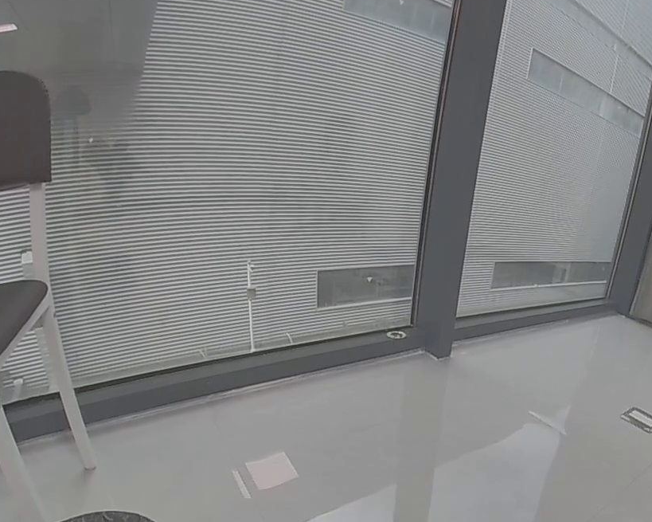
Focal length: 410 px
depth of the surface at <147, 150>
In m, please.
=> roughly 1.063 m
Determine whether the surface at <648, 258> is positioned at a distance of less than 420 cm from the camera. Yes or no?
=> yes
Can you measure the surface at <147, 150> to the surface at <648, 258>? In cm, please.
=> roughly 231.9 cm
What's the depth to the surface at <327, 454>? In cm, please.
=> roughly 87.3 cm
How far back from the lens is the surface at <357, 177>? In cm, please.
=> roughly 130.8 cm
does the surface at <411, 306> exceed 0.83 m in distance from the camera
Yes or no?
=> yes
